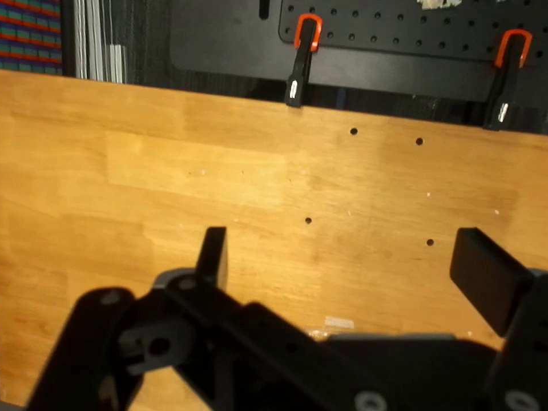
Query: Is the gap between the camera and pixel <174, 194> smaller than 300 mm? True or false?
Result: false
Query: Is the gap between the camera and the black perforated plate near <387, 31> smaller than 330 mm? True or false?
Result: false
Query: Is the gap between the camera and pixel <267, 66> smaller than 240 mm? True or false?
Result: false
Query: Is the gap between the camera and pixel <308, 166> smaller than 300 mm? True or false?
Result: false
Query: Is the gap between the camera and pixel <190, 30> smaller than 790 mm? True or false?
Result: true
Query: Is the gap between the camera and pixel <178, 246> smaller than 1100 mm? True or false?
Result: true
